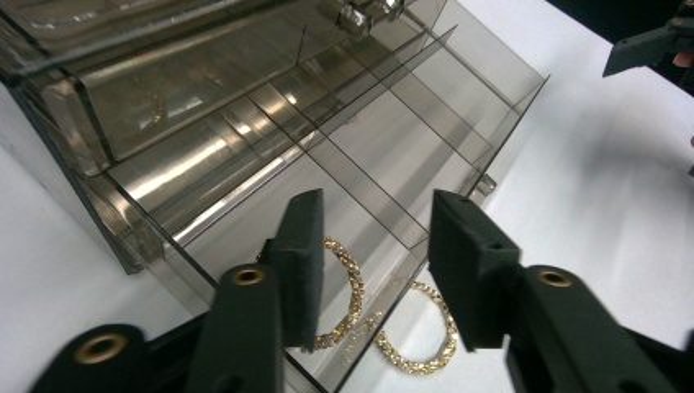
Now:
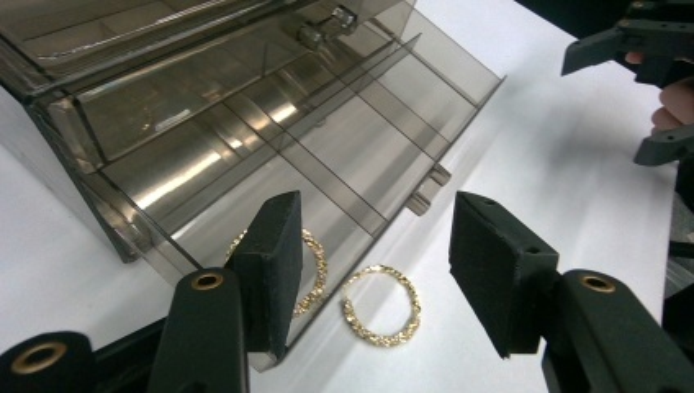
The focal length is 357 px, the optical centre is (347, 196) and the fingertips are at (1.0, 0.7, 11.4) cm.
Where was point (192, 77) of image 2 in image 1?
[210, 62]
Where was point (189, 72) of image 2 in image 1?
[211, 56]
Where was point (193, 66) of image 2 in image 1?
[213, 48]
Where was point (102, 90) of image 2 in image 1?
[111, 73]
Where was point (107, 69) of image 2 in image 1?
[118, 46]
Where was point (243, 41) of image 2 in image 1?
[276, 22]
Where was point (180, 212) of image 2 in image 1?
[192, 217]
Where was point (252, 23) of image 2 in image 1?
[285, 3]
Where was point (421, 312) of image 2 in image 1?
[457, 334]
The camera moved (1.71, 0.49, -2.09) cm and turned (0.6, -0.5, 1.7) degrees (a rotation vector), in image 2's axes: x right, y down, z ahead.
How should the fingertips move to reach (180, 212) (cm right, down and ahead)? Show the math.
Same point in image 1: (192, 217)
Lens distortion: small
Corrected for the turn = (192, 217) rotated by (-0.6, 0.5, -1.7) degrees = (196, 225)
Shift in x = 196 − 180 = 16 px
Pixels from centre = 196 − 347 = -151 px
Depth = (focal length × move right − pixels from centre × move ahead) ÷ shift = (357 × 1.71 − (-151) × (-2.09)) ÷ 16 = (610.47 − 315.59) ÷ 16 = 294.88 ÷ 16 = 18.4 cm
Right of the camera = (x − centre x) × depth ÷ focal length = (180 − 347) × 18.4 ÷ 357 = -8.6 cm
Down from the camera = (y − centre y) × depth ÷ focal length = (212 − 196) × 18.4 ÷ 357 = 0.8 cm
Offset = (right, down, depth) − fingertips = (-8.6, 0.8, 18.4) − (1.0, 0.7, 11.4) = (-9.6, 0.1, 7.0) cm
Would the fingertips close on that exact spot? no
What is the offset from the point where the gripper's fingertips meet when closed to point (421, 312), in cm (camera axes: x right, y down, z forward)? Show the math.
Same point in image 1: (457, 334)
Lens distortion: small
Corrected for the turn = (457, 334) rotated by (-0.6, 0.5, -1.7) degrees = (465, 335)
Shift in x = 465 − 421 = 44 px
Pixels from centre = 465 − 347 = 118 px
Depth = (focal length × move right − pixels from centre × move ahead) ÷ shift = (357 × 1.71 − 118 × (-2.09)) ÷ 44 = (610.47 − (-246.62)) ÷ 44 = 857.09 ÷ 44 = 19.5 cm
Right of the camera = (x − centre x) × depth ÷ focal length = (421 − 347) × 19.5 ÷ 357 = 4.0 cm
Down from the camera = (y − centre y) × depth ÷ focal length = (312 − 196) × 19.5 ÷ 357 = 6.3 cm
Offset = (right, down, depth) − fingertips = (4.0, 6.3, 19.5) − (1.0, 0.7, 11.4) = (3.0, 5.6, 8.1) cm
Would the fingertips close on that exact spot? no
